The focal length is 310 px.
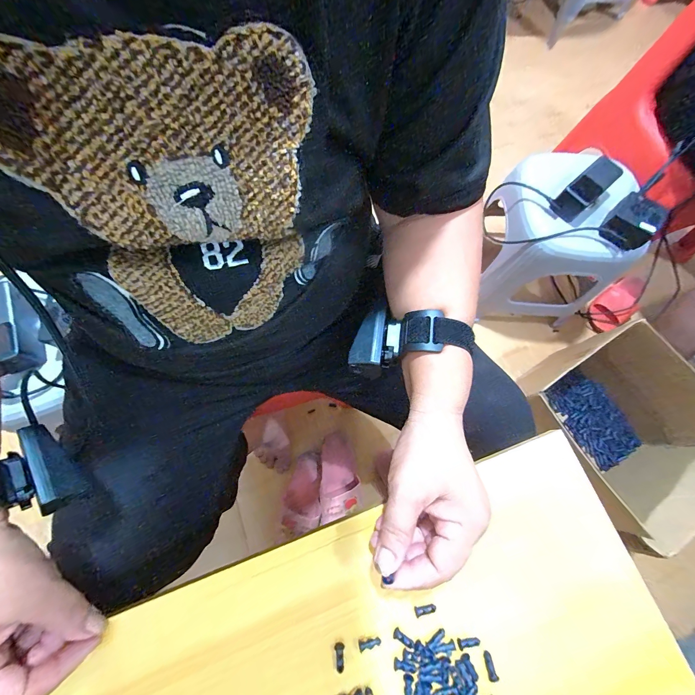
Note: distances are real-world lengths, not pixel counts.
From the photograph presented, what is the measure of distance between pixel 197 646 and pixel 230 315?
24.4cm

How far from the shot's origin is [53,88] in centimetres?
12.7

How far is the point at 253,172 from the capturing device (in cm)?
16.1

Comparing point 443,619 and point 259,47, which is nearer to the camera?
point 259,47

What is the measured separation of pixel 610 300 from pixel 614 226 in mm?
420

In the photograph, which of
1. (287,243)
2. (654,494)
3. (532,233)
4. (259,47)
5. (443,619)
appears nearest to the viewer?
(259,47)

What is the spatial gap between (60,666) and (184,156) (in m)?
0.324

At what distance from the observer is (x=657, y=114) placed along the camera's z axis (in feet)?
2.313

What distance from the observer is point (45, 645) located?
0.707 ft

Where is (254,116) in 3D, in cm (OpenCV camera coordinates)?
(-4.6, -11.4, 15.2)

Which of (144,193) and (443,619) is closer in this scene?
(144,193)

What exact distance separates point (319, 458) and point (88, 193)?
26.07 inches

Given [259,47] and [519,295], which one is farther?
[519,295]

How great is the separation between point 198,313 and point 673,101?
1.087 metres

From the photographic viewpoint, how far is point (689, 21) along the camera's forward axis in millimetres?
654

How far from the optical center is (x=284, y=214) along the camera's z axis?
0.590 ft

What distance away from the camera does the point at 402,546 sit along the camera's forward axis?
8.19 inches

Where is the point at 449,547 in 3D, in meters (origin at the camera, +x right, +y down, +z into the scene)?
(0.067, 0.131, 0.203)

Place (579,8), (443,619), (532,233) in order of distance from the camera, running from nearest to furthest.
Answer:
(443,619)
(532,233)
(579,8)

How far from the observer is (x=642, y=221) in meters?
0.549

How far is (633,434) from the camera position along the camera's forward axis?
0.717 meters

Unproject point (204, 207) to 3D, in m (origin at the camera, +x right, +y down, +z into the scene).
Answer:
(-0.075, -0.074, 0.163)

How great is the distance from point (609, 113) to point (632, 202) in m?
0.499
